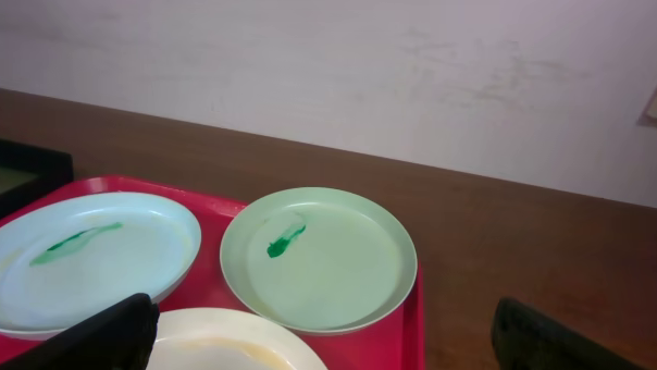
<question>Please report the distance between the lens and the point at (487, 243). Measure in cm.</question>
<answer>43.6</answer>
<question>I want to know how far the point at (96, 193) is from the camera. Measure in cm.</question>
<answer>41.7</answer>
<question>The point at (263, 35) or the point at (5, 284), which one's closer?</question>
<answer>point at (5, 284)</answer>
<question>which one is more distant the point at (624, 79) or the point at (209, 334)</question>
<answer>point at (624, 79)</answer>
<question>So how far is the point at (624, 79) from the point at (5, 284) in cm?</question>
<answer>76.2</answer>
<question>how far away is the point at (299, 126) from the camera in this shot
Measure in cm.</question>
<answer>64.0</answer>
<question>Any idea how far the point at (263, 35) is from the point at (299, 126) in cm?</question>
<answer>16.4</answer>
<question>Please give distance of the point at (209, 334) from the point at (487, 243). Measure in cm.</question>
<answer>33.6</answer>
